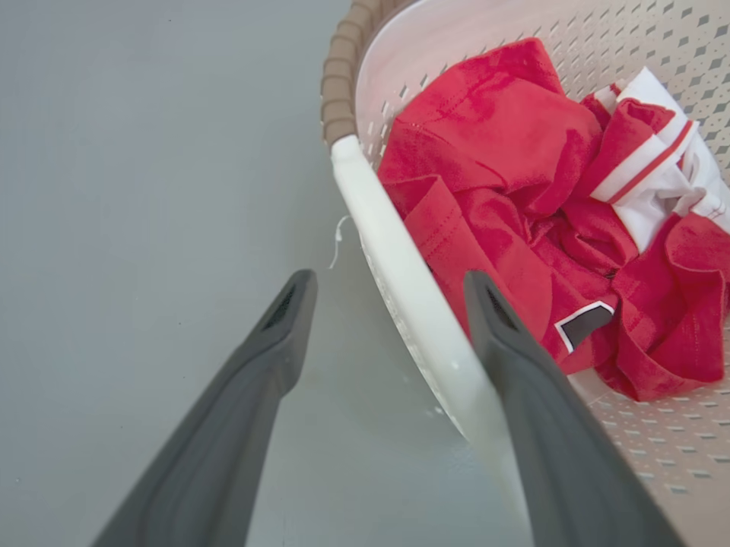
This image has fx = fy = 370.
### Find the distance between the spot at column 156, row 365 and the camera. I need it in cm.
It's about 22.0 cm away.

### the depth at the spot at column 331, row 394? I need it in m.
Somewhere near 0.225 m.

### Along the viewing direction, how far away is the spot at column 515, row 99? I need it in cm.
Around 16.9 cm.

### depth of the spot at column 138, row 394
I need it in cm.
Approximately 21.5 cm.

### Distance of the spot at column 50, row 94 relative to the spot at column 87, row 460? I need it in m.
My estimate is 0.242 m.

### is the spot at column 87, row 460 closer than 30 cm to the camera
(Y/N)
Y

